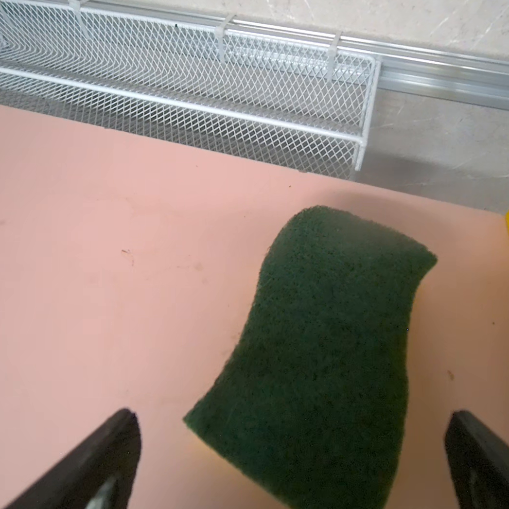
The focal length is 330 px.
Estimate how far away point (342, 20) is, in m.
0.30
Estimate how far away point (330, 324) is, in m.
0.13
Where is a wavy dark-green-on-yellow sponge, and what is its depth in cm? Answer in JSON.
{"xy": [301, 412], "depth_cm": 11.1}
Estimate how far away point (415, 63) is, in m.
0.28
